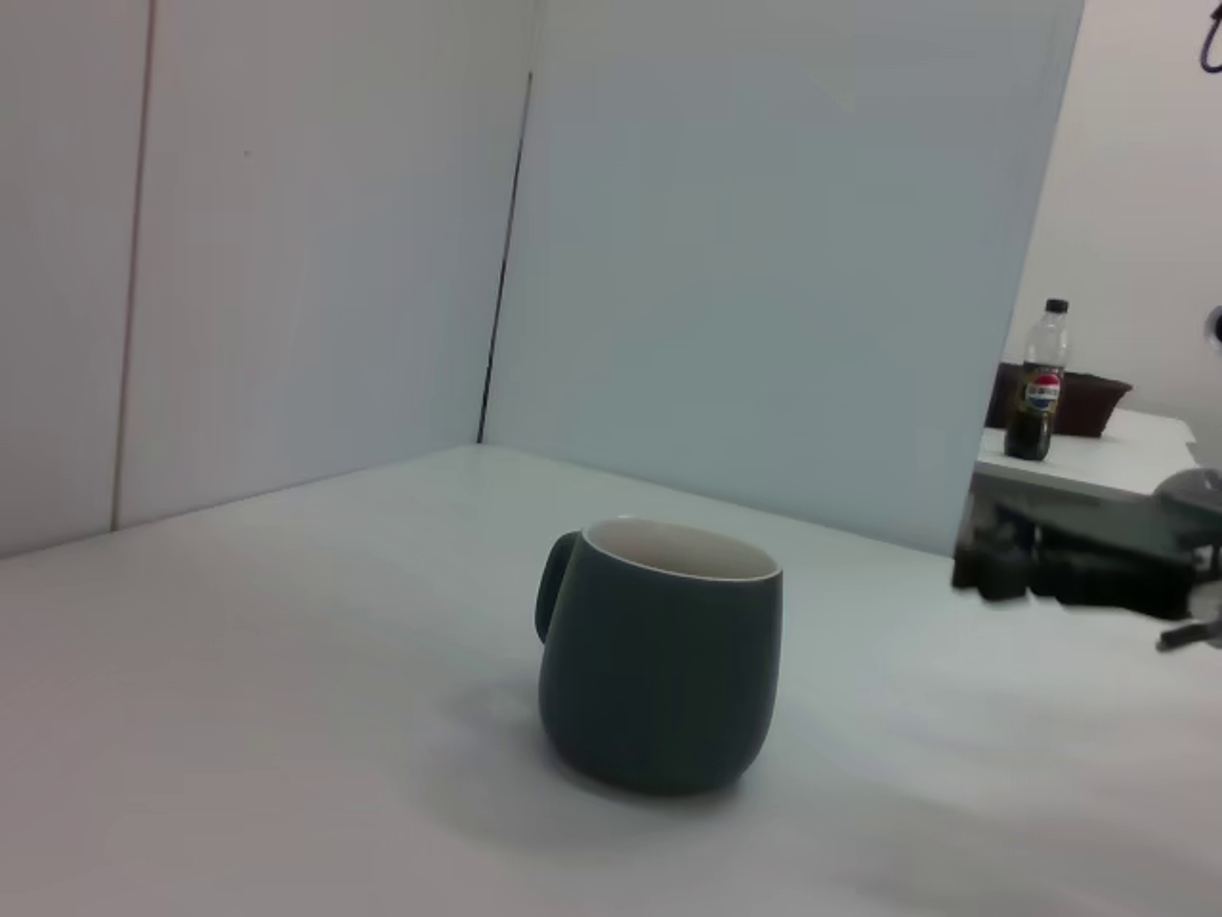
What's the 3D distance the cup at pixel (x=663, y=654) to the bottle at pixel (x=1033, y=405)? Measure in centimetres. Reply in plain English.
The cup and the bottle are 139.7 centimetres apart.

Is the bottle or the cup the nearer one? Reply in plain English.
Comparing how far the bottle and the cup are from the camera, the nearer is the cup.

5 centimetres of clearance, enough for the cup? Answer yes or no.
No

